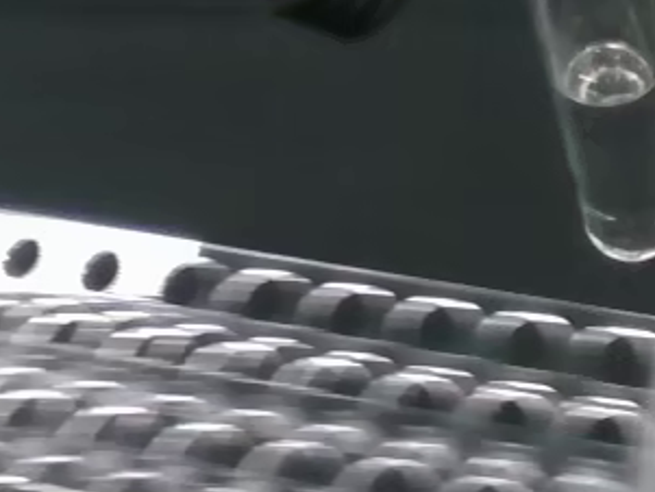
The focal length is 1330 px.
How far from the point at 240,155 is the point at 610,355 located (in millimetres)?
155

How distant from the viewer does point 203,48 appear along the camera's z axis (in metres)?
0.53

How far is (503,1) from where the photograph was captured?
53.4 centimetres

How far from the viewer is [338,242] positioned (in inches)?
18.17

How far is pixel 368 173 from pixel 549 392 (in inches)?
4.44

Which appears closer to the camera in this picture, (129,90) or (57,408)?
(57,408)

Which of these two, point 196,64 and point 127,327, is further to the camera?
point 196,64

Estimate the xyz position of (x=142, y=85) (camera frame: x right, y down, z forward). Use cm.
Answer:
(-7.2, -6.2, 51.4)

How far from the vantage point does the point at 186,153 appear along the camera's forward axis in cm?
49.1

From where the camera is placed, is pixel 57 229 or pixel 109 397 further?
pixel 57 229

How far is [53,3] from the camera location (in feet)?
1.79

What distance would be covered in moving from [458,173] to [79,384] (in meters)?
0.15

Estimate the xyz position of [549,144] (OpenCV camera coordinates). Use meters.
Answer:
(0.081, -0.037, 0.484)

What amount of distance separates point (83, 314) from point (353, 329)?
0.09 m

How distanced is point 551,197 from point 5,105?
0.692 ft

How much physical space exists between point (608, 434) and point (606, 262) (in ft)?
0.23

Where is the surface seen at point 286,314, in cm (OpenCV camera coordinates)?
(-1.4, 2.2, 43.6)

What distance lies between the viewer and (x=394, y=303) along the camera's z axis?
43.7 centimetres

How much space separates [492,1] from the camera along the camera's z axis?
21.03 inches

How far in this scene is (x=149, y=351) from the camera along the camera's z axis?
16.87 inches

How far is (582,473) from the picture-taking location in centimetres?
39.4

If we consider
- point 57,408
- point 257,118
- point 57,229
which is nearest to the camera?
point 57,408

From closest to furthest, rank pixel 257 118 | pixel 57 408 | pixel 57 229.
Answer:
pixel 57 408
pixel 57 229
pixel 257 118
